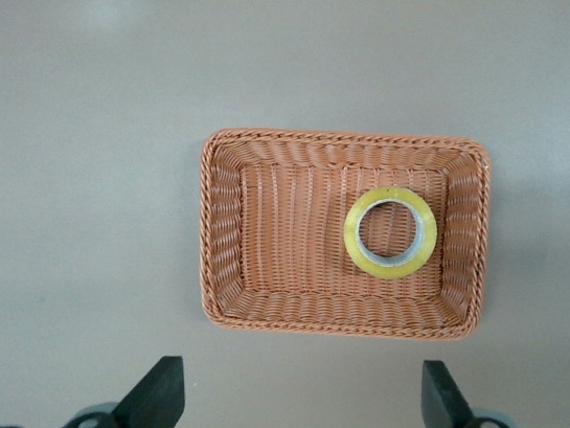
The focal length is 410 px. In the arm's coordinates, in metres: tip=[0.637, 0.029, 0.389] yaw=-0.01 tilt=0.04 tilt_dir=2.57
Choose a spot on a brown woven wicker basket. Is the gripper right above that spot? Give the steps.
Brown woven wicker basket: pixel (227, 235)
Where the gripper would land: (331, 256)
Offset right in the image ≈ -0.133 m
Offset up in the image ≈ 0.032 m
Image right, in the arm's axes = (cos(yaw), sin(yaw)) = (cos(-0.01), sin(-0.01)) = (1.000, -0.010)
Image up, in the arm's axes = (-sin(yaw), cos(yaw)) = (0.010, 1.000)
Move = offset right * image right + offset up * image up = -0.133 * (1.000, -0.010) + 0.032 * (0.010, 1.000) = (-0.133, 0.033) m
Target = tip + move = (0.637, 0.029) + (-0.133, 0.033) = (0.504, 0.062) m
Distance to move = sqrt((-0.133)^2 + 0.033^2) = 0.137 m
Lined up (within 0.02 m)? 0.137 >= 0.02, so no
